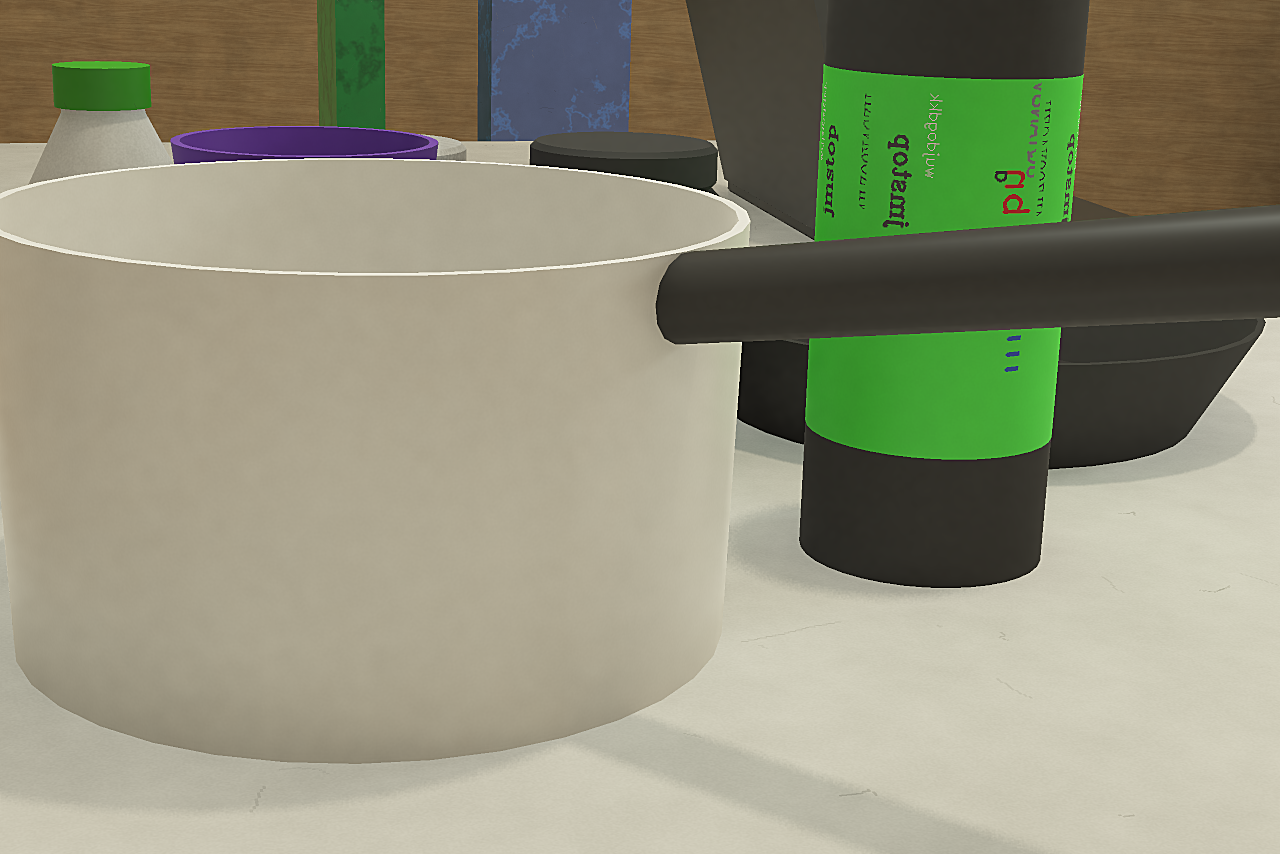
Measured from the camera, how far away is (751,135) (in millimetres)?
1252

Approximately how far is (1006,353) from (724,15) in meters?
0.735

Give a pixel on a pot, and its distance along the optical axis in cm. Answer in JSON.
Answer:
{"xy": [443, 429], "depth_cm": 41.3}

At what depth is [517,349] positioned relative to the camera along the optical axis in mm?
414

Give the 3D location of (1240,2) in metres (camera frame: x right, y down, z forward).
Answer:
(1.120, -0.792, 3.488)

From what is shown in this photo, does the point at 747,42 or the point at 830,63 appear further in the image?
the point at 747,42

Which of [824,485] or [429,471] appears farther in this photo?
[824,485]

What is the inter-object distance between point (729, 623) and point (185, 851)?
0.604ft

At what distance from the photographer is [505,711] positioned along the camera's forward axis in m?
0.438

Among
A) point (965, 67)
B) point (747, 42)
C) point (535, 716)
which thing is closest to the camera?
point (535, 716)

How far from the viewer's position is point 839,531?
567 millimetres

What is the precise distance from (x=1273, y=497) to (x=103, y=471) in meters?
0.417

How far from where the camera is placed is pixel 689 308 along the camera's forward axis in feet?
1.413

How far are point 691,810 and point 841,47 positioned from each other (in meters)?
0.236

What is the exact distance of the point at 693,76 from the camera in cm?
361.2

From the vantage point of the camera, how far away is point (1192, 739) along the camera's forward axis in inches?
18.04

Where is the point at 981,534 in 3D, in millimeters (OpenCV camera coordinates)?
(102, 32, 556)

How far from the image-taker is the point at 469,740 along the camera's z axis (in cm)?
43.7
